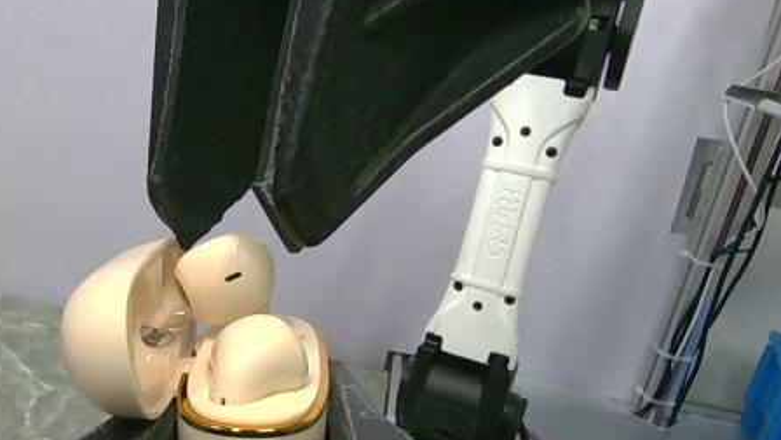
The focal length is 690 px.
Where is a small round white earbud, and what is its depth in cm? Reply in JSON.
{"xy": [227, 276], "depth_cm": 11.7}
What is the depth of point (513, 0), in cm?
13.1
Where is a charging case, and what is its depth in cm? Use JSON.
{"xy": [138, 357], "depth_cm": 9.7}
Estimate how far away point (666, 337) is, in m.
0.73
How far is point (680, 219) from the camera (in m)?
0.72
